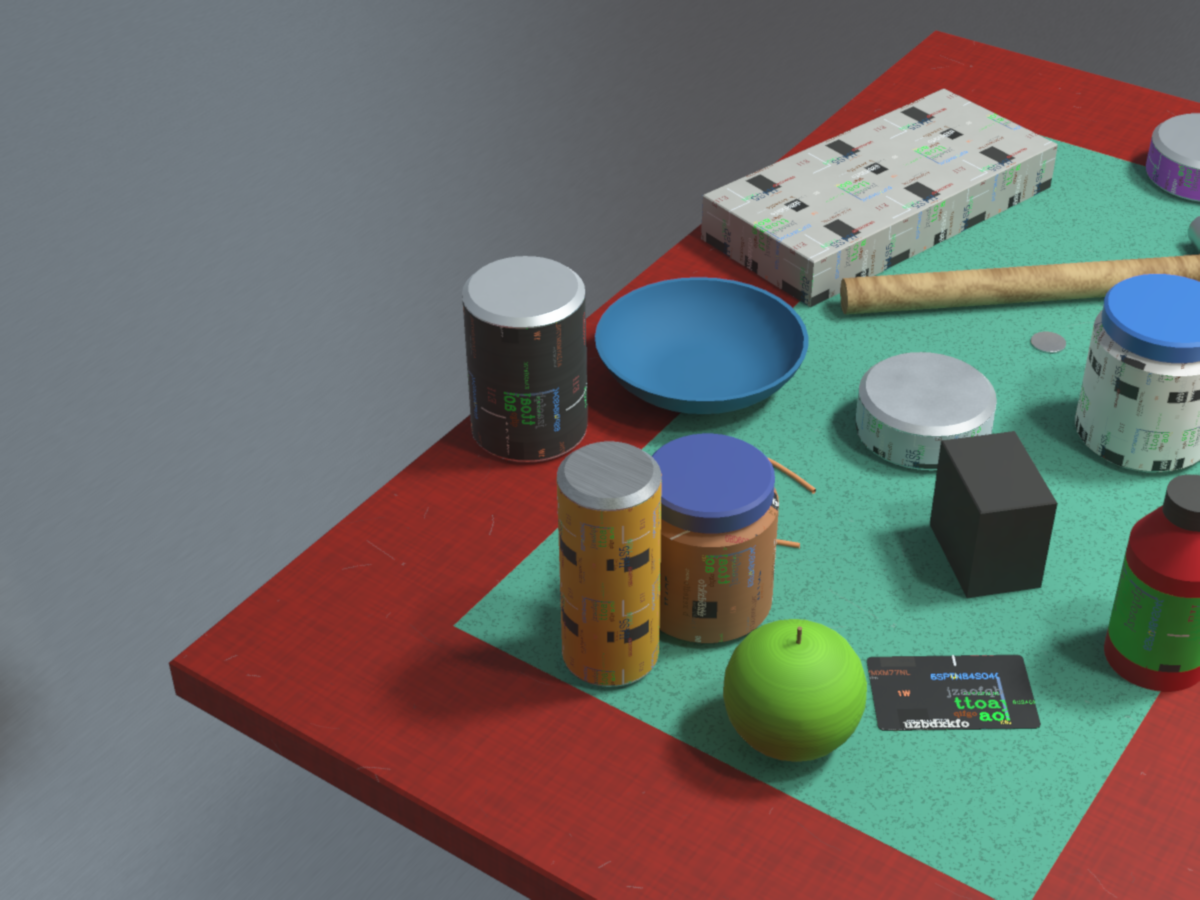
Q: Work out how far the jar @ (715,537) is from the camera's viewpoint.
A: Roughly 95.5cm from the viewpoint.
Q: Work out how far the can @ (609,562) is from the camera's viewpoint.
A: Roughly 91.9cm from the viewpoint.
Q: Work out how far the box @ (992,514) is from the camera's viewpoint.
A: Roughly 99.4cm from the viewpoint.
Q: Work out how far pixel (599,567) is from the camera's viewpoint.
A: Roughly 92.2cm from the viewpoint.
